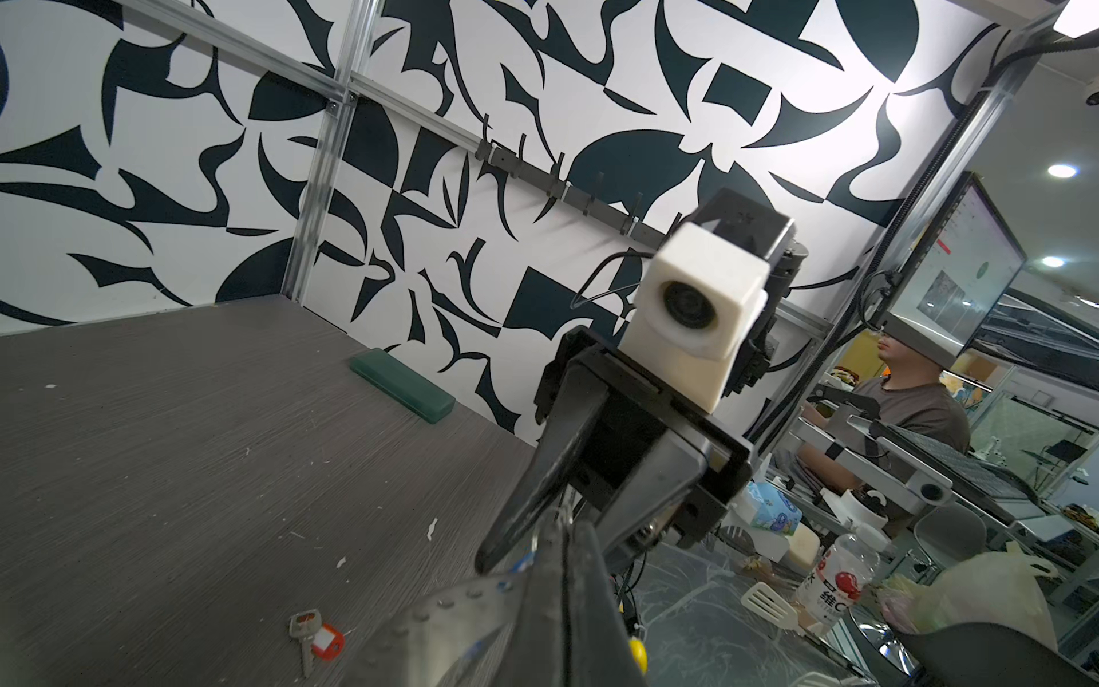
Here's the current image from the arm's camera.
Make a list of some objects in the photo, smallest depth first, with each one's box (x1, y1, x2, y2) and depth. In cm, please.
- red key tag: [312, 623, 345, 661]; 35.5 cm
- silver key: [289, 609, 322, 678]; 35.7 cm
- computer monitor: [871, 172, 1026, 368]; 56.2 cm
- clear plastic bottle: [794, 534, 880, 634]; 64.3 cm
- white slotted spatula: [741, 582, 803, 635]; 65.2 cm
- green case: [350, 349, 455, 424]; 70.4 cm
- blue tissue pack: [747, 481, 802, 536]; 75.4 cm
- white plastic bag: [911, 542, 1058, 651]; 96.6 cm

